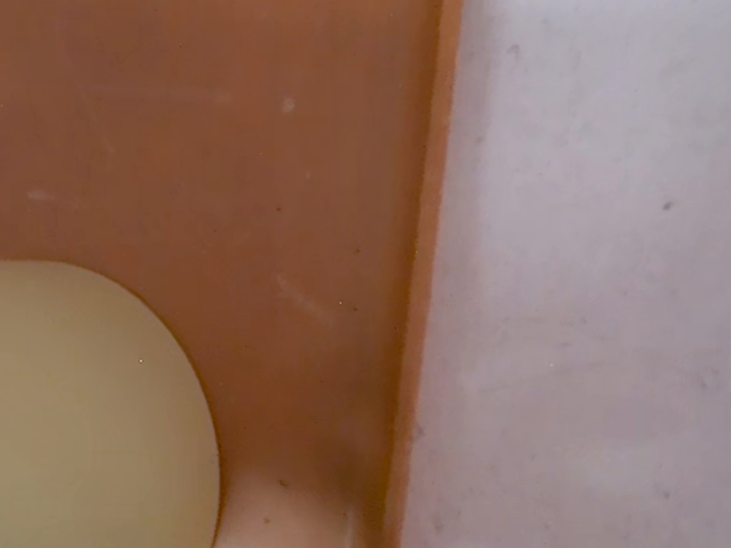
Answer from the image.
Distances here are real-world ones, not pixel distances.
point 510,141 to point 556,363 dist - 3.6 cm
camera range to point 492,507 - 12.6 cm
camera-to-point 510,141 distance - 12.6 cm
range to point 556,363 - 12.6 cm
